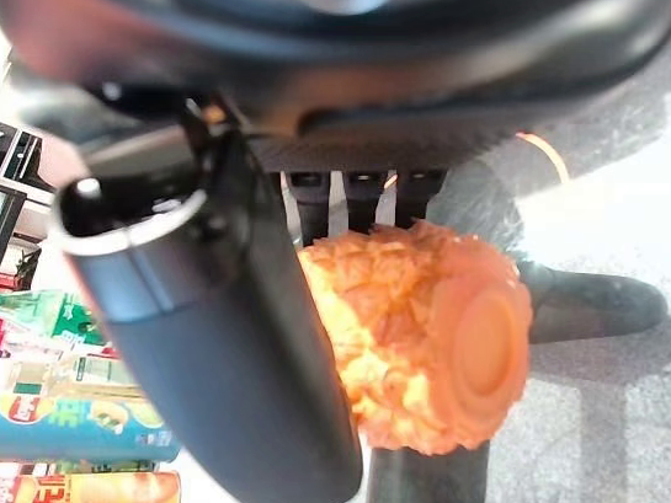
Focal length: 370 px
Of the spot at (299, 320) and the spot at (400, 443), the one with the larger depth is the spot at (400, 443).
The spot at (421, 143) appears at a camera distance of 67 mm.
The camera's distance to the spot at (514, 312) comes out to 140 mm.
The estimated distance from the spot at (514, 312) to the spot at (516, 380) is 25 mm.
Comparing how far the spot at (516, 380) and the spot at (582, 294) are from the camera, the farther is the spot at (582, 294).
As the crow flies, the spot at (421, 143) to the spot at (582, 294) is 154 mm.
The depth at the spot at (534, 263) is 199 mm.
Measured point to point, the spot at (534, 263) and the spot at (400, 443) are 128 mm apart.
